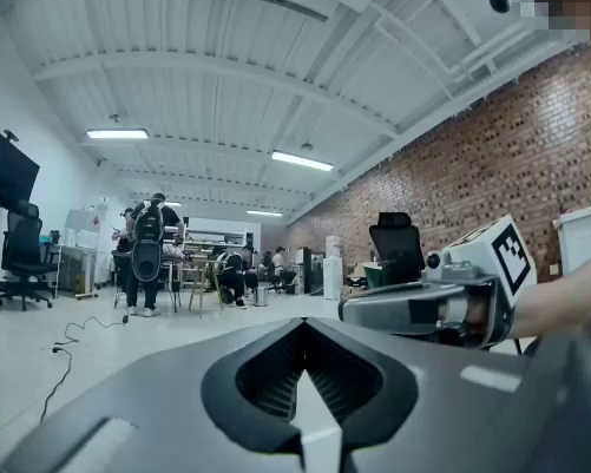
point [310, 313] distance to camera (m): 2.35
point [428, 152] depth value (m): 2.03
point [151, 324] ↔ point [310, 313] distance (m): 1.91
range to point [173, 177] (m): 4.03
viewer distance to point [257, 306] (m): 2.88
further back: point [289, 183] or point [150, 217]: point [289, 183]
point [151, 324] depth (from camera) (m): 1.45
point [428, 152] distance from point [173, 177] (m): 5.44
